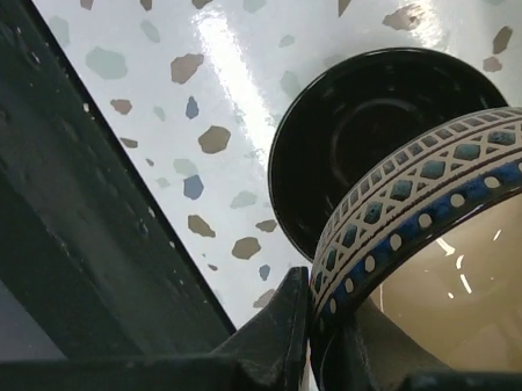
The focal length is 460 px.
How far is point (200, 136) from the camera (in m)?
0.254
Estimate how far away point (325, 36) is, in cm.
23.2
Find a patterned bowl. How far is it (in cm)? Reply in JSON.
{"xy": [517, 236], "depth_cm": 16.5}
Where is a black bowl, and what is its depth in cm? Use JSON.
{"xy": [381, 99], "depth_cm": 23.0}
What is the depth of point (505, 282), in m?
0.172
